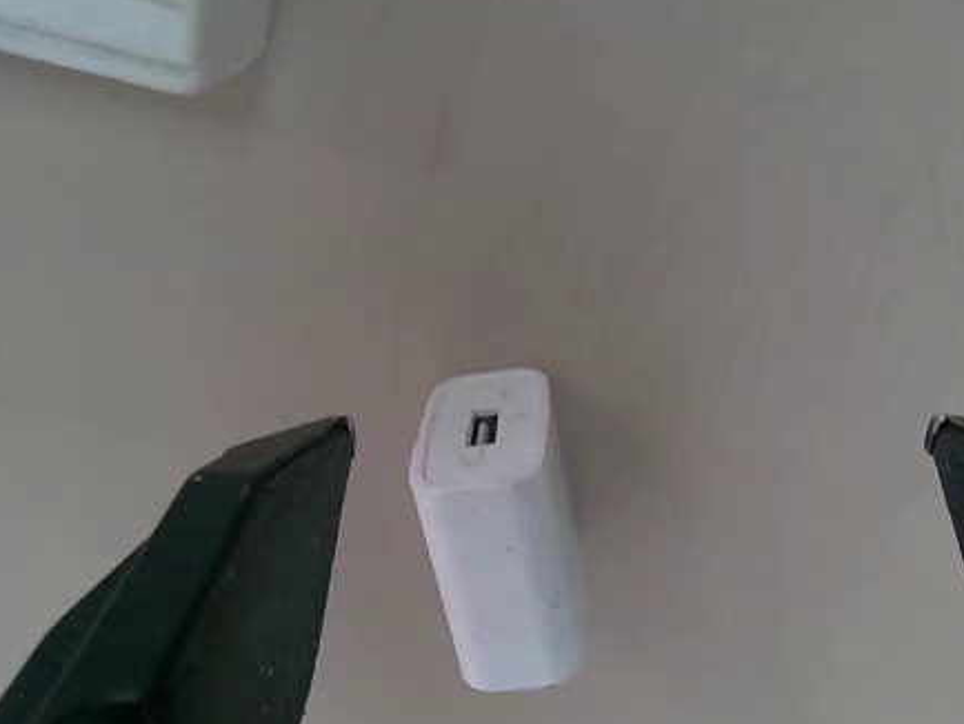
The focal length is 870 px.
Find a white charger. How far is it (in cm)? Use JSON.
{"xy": [487, 476], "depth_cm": 13.2}
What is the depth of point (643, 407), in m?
0.169
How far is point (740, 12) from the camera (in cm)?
13.4
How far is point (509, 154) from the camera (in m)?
0.144
